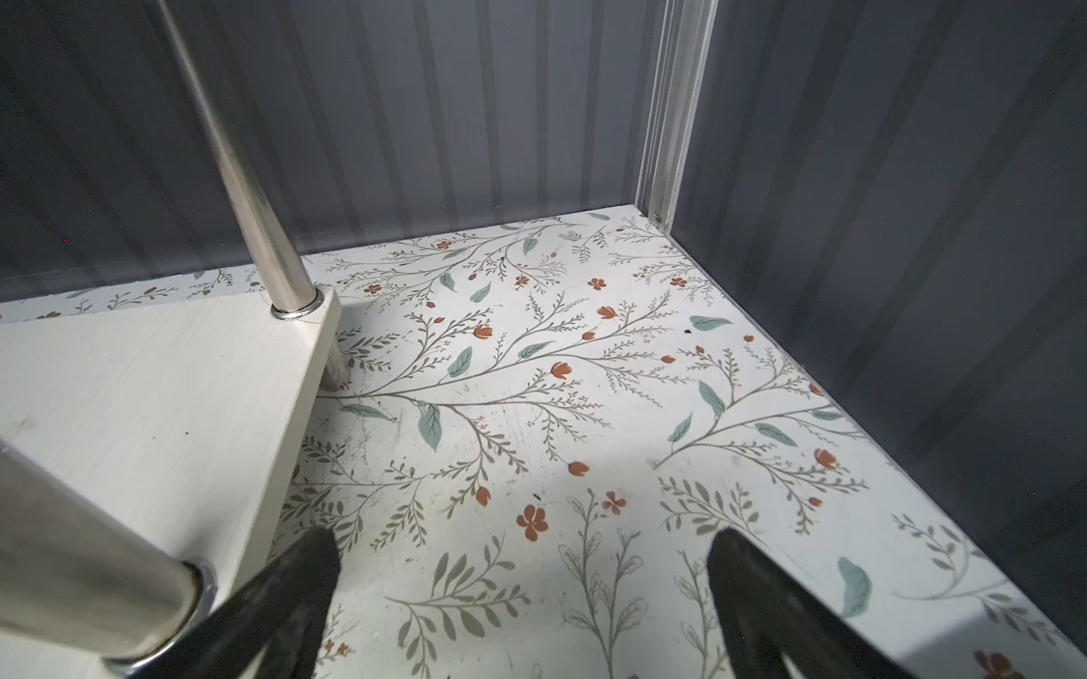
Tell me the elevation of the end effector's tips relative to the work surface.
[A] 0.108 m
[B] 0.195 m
[A]
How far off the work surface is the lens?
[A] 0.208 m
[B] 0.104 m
[A]
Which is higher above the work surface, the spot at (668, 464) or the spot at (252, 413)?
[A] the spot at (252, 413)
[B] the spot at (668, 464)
[A]
